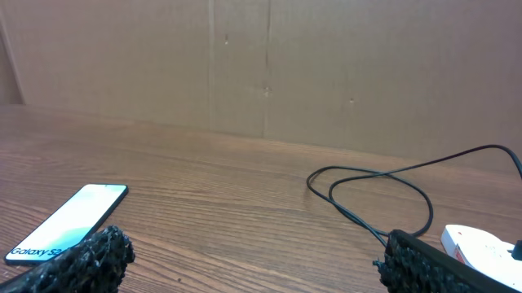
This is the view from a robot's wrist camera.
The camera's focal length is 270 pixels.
the phone located at (x=75, y=220) less than 200mm from the end effector fingertips no
